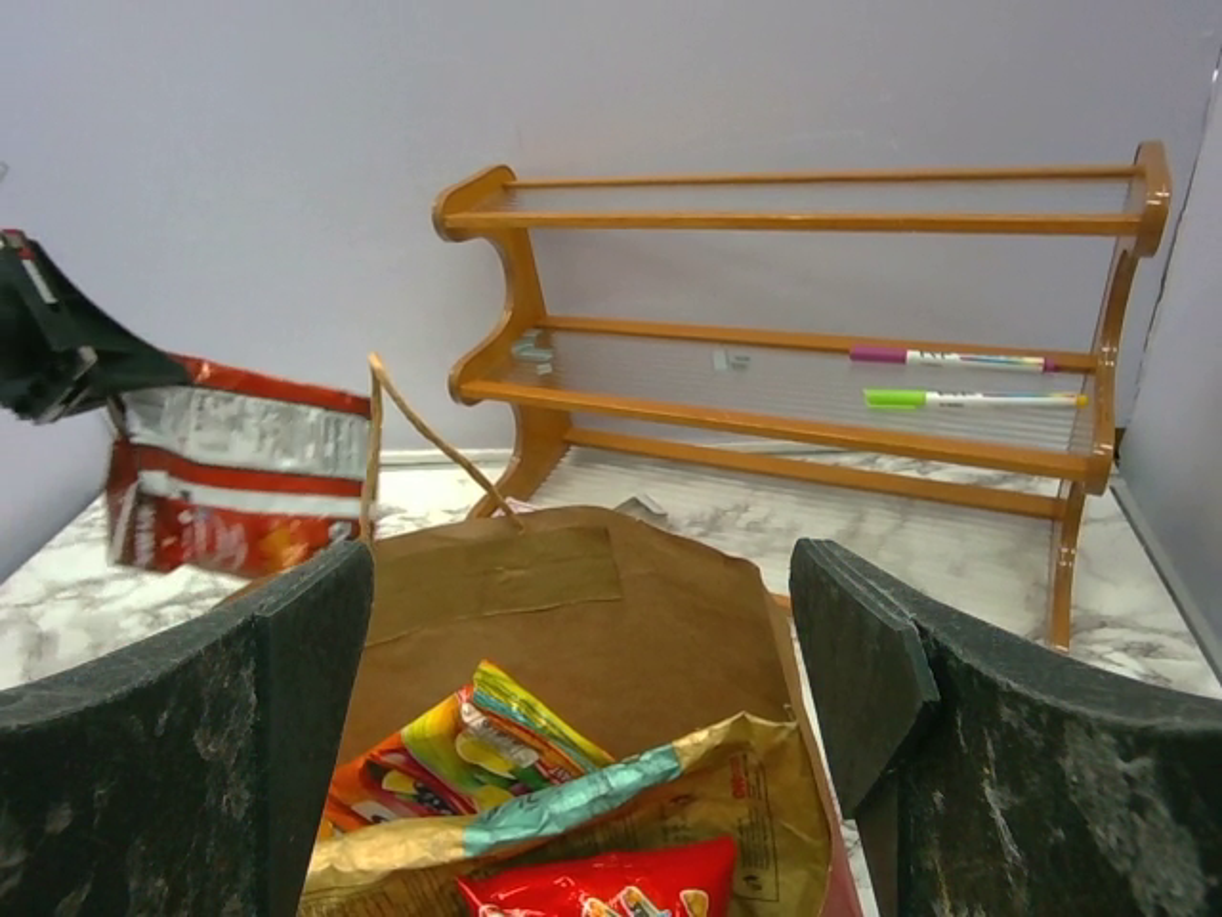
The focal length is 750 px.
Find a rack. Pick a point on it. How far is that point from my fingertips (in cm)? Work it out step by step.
Where the fingertips would meet: at (580, 554), depth ≈ 14.9 cm
Rack: at (579, 381), depth ≈ 64.9 cm
Forward = object depth - fingertip depth = 64.9 - 14.9 = 50.0 cm
Right of the fingertips ≈ -2.3 cm
Down from the fingertips ≈ -8.8 cm
Total distance = √(forward² + right² + down²) = √(50.0² + (-2.3)² + (-8.8)²) = 50.8 cm
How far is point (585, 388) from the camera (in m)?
0.634
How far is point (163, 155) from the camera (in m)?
0.717
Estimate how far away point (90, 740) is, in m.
0.067
